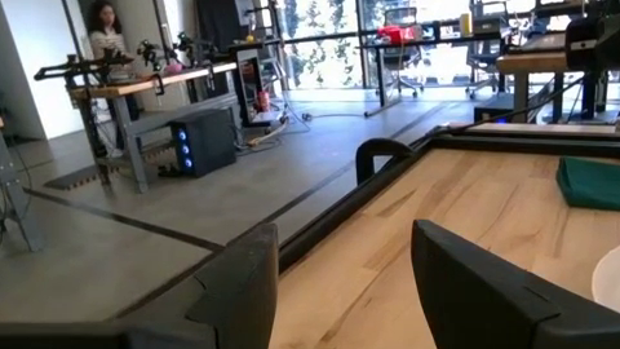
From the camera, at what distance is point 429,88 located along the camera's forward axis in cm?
445.6

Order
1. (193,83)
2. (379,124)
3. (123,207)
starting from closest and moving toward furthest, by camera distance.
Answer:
(123,207) < (193,83) < (379,124)

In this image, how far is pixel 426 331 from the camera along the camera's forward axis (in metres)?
0.35

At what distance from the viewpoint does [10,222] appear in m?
2.76

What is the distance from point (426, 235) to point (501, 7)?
14.294 ft

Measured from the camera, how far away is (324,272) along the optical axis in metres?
0.45

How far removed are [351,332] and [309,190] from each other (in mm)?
2456

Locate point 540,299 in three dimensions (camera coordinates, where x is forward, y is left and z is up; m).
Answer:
(0.065, -0.036, -0.019)

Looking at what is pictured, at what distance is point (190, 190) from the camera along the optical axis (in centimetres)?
308.9

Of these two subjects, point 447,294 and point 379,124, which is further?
point 379,124

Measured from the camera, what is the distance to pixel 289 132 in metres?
4.31

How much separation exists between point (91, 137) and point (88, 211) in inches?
29.33

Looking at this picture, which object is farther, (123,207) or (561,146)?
(123,207)

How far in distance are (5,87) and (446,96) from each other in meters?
4.70

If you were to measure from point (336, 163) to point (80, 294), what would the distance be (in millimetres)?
1946

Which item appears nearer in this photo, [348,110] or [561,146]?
[561,146]

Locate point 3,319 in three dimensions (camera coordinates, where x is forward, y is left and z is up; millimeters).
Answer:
(1850, 1379, -653)

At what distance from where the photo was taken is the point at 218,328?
0.06 meters

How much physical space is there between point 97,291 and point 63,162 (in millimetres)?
2605

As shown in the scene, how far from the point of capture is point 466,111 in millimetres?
3601

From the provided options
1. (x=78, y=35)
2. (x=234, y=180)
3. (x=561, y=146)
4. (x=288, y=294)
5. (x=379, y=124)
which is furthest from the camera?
(x=78, y=35)

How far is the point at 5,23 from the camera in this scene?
4.12 metres

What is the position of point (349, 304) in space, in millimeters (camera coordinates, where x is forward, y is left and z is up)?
(392, -36, -121)
